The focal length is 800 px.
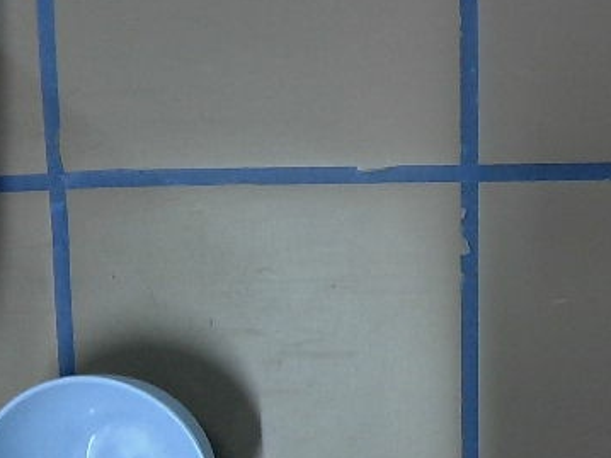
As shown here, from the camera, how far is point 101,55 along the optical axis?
0.464 meters

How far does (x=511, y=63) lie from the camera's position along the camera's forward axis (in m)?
0.423

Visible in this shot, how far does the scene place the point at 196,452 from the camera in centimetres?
43.6

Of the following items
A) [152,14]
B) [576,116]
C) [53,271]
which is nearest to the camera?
[576,116]

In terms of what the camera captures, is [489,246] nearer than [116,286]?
Yes

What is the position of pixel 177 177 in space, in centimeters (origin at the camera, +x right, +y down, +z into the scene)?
(-7.1, -2.9, 46.6)

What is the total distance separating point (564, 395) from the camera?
0.443m

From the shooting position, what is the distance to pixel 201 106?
45.8 centimetres

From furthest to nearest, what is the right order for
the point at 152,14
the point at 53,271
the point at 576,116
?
the point at 53,271 > the point at 152,14 > the point at 576,116

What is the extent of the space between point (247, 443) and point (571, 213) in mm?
233

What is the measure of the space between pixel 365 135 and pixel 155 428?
20.7 centimetres

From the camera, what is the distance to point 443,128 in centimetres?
43.5

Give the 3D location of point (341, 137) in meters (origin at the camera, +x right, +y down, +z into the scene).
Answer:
(0.020, -0.051, 0.446)

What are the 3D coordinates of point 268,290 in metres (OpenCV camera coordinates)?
(-0.021, 0.035, 0.466)

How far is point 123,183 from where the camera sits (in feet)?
1.547

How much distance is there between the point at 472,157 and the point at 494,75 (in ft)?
0.150

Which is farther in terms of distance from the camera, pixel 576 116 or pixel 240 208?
pixel 240 208

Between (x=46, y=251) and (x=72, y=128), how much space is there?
0.241 feet

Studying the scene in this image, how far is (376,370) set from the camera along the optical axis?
461 millimetres

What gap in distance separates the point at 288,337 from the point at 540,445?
16.0cm

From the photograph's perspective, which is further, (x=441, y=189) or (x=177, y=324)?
(x=177, y=324)

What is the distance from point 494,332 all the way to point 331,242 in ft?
0.350

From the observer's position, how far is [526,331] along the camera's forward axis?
44.2 centimetres
